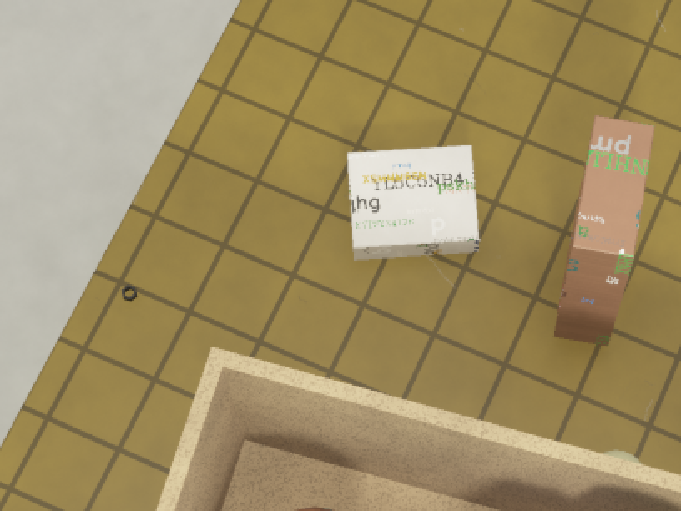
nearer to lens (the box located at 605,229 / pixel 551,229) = box located at 605,229
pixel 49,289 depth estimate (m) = 2.25
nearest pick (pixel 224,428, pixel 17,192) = pixel 224,428
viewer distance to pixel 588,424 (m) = 1.37
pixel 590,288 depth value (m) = 1.28
